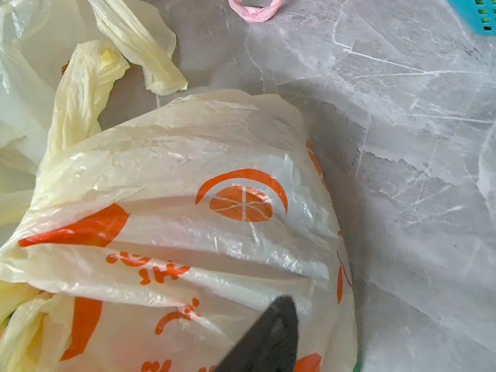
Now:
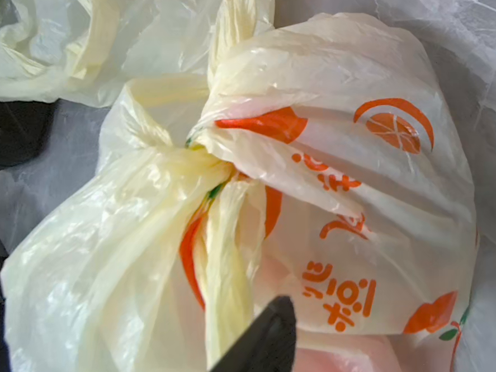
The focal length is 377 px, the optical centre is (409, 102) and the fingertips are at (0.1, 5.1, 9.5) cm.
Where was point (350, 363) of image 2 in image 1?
out of view
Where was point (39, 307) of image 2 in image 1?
out of view
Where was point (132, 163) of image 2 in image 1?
out of view
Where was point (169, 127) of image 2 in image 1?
out of view
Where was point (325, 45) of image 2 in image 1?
[160, 134]
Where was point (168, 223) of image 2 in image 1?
out of view
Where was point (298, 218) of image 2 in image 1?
[125, 319]
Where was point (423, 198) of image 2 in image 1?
[267, 267]
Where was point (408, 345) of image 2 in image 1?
out of view
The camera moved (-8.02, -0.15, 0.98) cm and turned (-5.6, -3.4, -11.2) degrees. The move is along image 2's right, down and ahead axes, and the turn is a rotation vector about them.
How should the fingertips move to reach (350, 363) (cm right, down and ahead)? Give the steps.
In image 1: out of view, so can't triangulate
Estimated depth ≈ 16.9 cm
Right of the camera ≈ -2.6 cm
Down from the camera ≈ 10.9 cm
Offset = (right, down, depth) - fingertips = (-2.6, 10.9, 16.9) - (0.1, 5.1, 9.5) = (-2.7, 5.8, 7.4) cm
Between the fingers? no
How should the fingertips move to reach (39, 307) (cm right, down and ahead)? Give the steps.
In image 1: out of view, so can't triangulate
Estimated depth ≈ 14.3 cm
Right of the camera ≈ -14.1 cm
Down from the camera ≈ 7.3 cm
Offset = (right, down, depth) - fingertips = (-14.1, 7.3, 14.3) - (0.1, 5.1, 9.5) = (-14.2, 2.2, 4.8) cm
Between the fingers? no
